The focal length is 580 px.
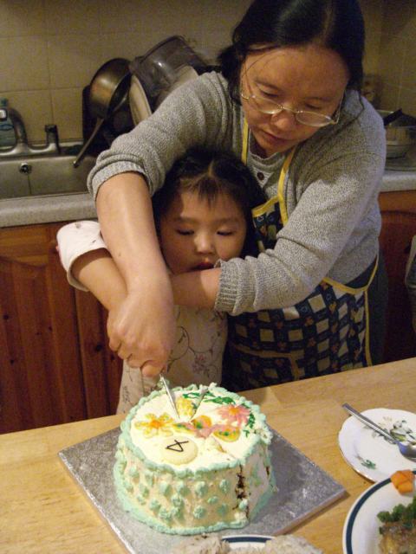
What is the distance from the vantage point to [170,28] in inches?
86.5

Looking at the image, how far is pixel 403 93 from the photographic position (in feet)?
7.66

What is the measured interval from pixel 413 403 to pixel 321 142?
495 mm

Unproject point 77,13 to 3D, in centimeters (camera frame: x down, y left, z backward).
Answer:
(-95, 47, -209)

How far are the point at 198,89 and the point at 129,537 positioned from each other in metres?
0.80

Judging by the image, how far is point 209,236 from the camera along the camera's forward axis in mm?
1127

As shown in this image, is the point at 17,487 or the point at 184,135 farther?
the point at 184,135

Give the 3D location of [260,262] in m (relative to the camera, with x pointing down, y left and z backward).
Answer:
(-0.02, -0.09, -0.99)

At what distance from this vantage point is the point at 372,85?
2447 mm

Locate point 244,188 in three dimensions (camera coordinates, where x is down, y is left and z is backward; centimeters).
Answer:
(-18, -7, -117)

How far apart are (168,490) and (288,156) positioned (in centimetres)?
65

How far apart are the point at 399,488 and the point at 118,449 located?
1.30ft

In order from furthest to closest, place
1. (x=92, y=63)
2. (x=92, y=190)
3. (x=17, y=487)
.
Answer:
(x=92, y=63), (x=92, y=190), (x=17, y=487)

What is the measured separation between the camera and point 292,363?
4.28ft

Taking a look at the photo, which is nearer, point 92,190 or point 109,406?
point 92,190

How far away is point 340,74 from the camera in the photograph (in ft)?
3.16

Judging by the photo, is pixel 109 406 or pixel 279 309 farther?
pixel 109 406

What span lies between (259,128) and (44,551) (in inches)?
29.9

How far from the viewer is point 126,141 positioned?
1.05m

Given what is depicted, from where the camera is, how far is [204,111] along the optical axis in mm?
1119

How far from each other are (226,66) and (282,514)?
31.6 inches

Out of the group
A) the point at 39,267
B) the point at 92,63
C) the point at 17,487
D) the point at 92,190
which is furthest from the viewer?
the point at 92,63

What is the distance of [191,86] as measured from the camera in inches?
44.8
